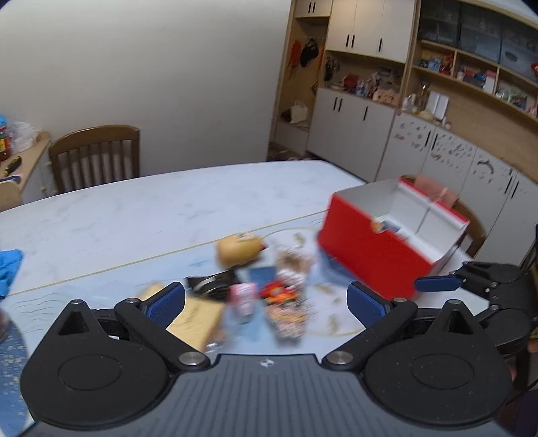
Q1. Suppose the photo is turned upside down. Does the tan wrapped block at pixel <195, 319> end up nearer the bottom than the yellow plush toy?
1: no
2: yes
A1. 1

Q2. Would the yellow plush toy need a longer hook than the tan wrapped block at pixel <195, 319> to pull it in to the camera?
1: no
2: yes
A2. 2

Q3. Cropping away the lower part of the picture bit by bit, which of the tan wrapped block at pixel <195, 319> or the yellow plush toy is the last to remain?
1: the yellow plush toy
2: the tan wrapped block
A3. 1

